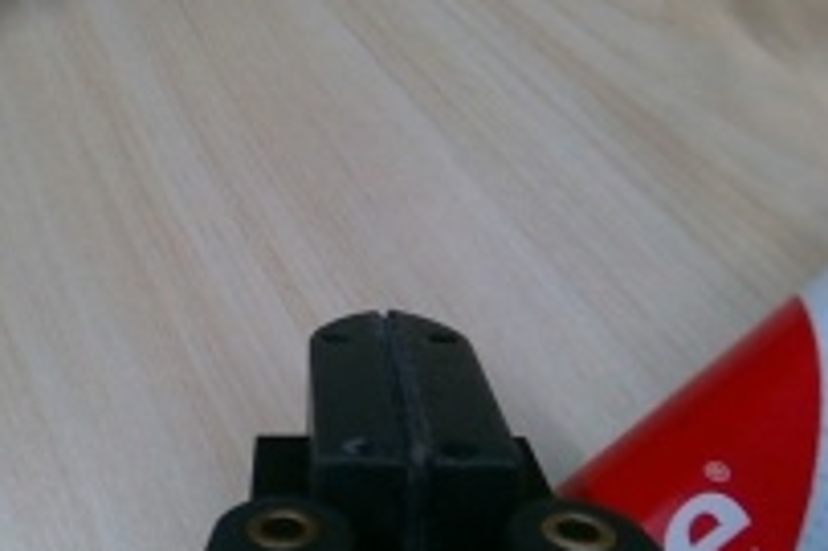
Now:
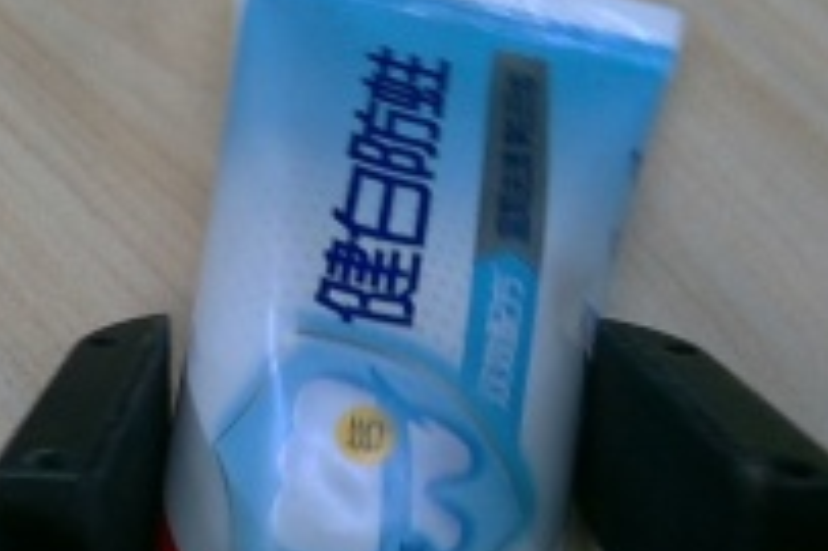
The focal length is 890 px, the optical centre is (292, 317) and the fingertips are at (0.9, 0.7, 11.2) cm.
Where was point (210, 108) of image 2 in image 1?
[800, 172]
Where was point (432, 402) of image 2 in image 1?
out of view
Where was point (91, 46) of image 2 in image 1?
[689, 116]
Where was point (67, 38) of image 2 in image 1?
[667, 109]
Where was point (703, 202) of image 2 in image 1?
out of view
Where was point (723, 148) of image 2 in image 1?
out of view
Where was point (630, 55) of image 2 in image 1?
out of view
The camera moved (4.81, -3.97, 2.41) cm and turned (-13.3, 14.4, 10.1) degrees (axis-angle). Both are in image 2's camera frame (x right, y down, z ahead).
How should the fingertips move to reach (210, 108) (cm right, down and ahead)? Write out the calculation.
Match in image 1: (800, 172)
Lens distortion: small
Without the rotation = (800, 172) rotated by (13.3, -14.4, -10.1) degrees = (513, -94)
Parallax in x = 513 - 210 = 303 px
Pixels from centre = 513 - 292 = 221 px
Depth = (focal length * move right - pixels from centre * move ahead) / parallax = (890 * 4.81 - 221 * 2.41) / 303 = (4280.9 - 532.61) / 303 = 3748.29 / 303 = 12.4 cm
Right of the camera = (x - centre x) * depth / focal length = (210 - 292) * 12.4 / 890 = -1.1 cm
Down from the camera = (y - centre y) * depth / focal length = (108 - 317) * 12.4 / 890 = -2.9 cm
From the fingertips = (right, down, depth) - fingertips = (-1.1, -2.9, 12.4) - (0.9, 0.7, 11.2) = (-2.0, -3.6, 1.2) cm
If I closed now, would that point be between the fingertips? no
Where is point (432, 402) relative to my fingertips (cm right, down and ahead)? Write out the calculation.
Match in image 1: out of view, so can't triangulate
Estimated depth: about 8.1 cm
Right of the camera = (x - centre x) * depth / focal length = (432 - 292) * 8.1 / 890 = 1.3 cm
Down from the camera = (y - centre y) * depth / focal length = (402 - 317) * 8.1 / 890 = 0.8 cm
From the fingertips = (right, down, depth) - fingertips = (1.3, 0.8, 8.1) - (0.9, 0.7, 11.2) = (0.4, 0.1, -3.1) cm
If I closed now, would that point be between the fingertips? maybe
